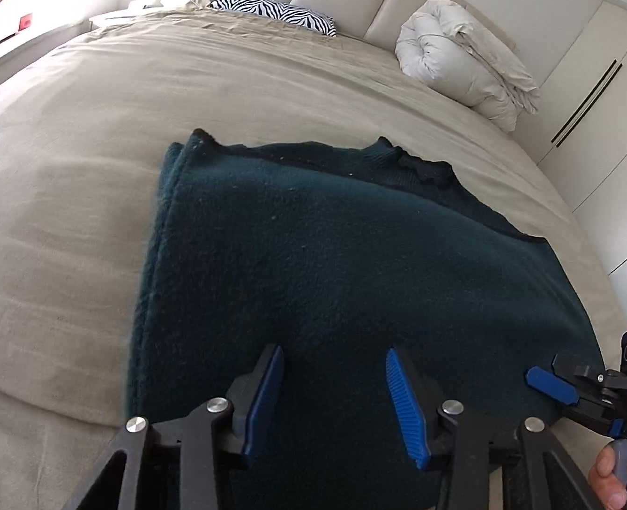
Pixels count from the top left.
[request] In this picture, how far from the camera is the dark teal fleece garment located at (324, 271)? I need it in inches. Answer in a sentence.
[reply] The distance from the camera to the dark teal fleece garment located at (324, 271) is 5.7 in.
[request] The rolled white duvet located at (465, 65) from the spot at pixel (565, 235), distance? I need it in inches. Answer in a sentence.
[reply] From the rolled white duvet located at (465, 65) to the spot at pixel (565, 235) it is 31.8 in.
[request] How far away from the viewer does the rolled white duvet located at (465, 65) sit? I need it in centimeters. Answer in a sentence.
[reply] The rolled white duvet located at (465, 65) sits 86.0 cm from the camera.
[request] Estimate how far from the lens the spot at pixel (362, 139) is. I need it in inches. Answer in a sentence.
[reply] The distance between the lens and the spot at pixel (362, 139) is 11.9 in.
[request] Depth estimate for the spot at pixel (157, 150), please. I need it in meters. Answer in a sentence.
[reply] The spot at pixel (157, 150) has a depth from the camera of 0.173 m.
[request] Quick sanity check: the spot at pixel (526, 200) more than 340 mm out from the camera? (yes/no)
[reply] Yes
